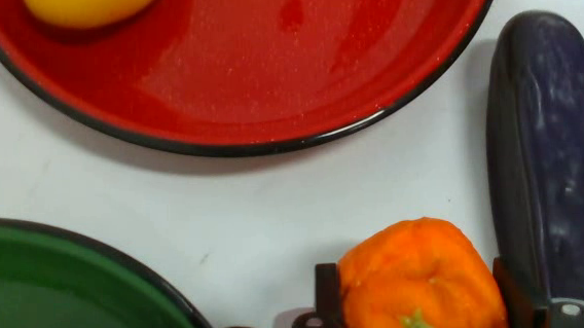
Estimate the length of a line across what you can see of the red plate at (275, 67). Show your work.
True size ≈ 17.7 cm
Edges: (3, 65), (451, 65)
Apparent size = 451 - 3 = 448 px
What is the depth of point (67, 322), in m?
0.233
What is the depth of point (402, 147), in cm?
27.5
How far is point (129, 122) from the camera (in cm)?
24.5
